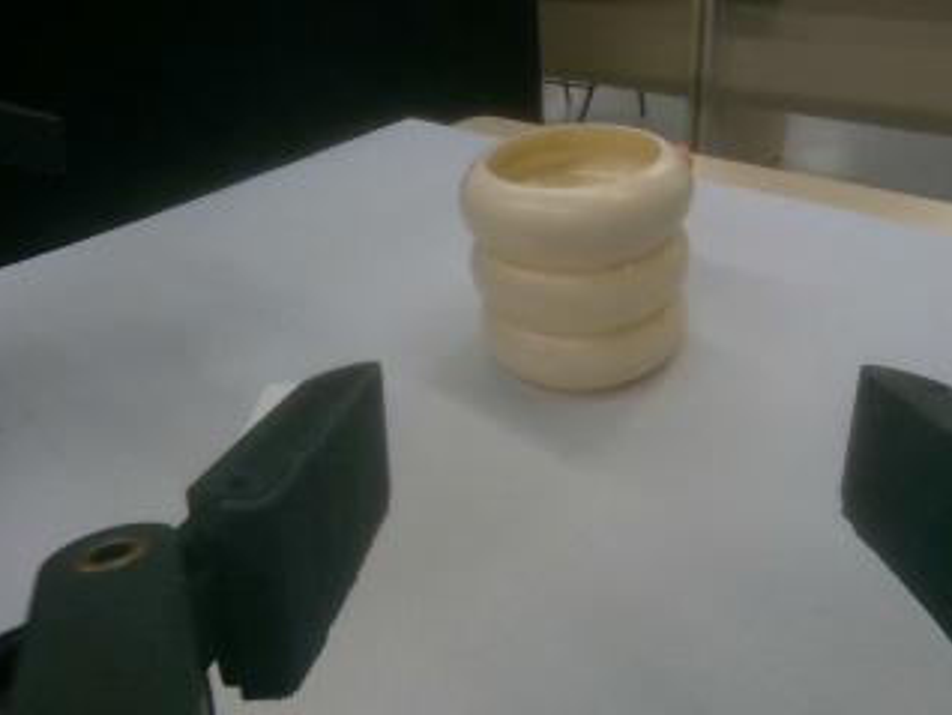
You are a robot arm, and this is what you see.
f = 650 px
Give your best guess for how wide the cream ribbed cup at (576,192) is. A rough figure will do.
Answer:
0.09 m wide.
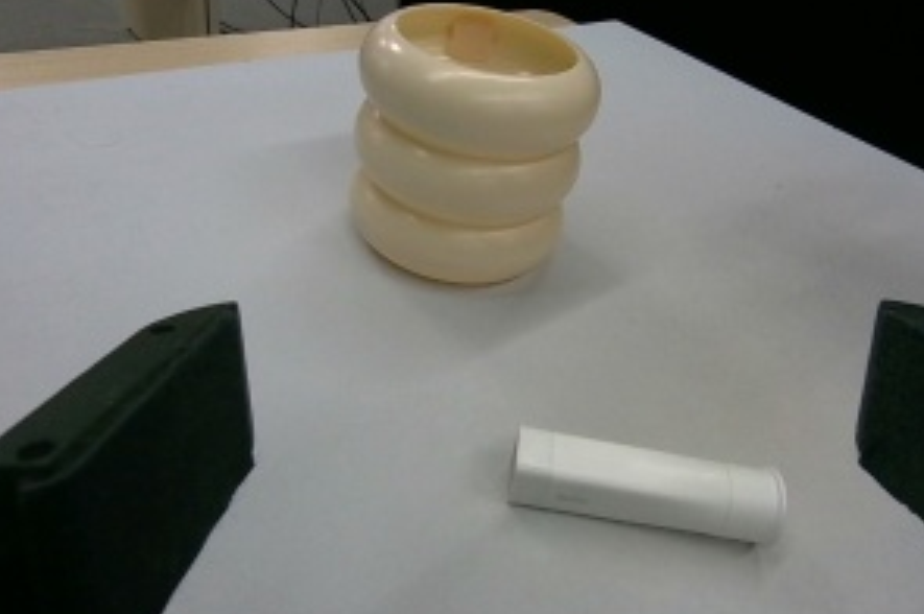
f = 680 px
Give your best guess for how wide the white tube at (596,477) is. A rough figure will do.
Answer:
0.02 m wide.
